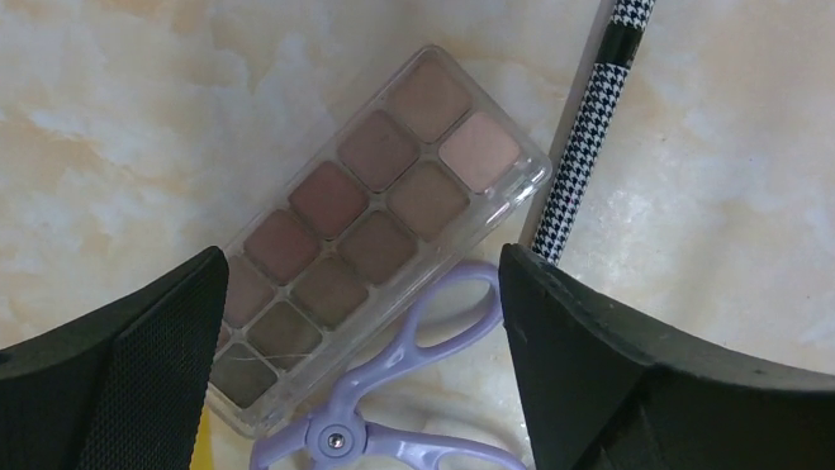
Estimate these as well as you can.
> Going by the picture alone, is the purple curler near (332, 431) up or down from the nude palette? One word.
down
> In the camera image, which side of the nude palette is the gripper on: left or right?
left
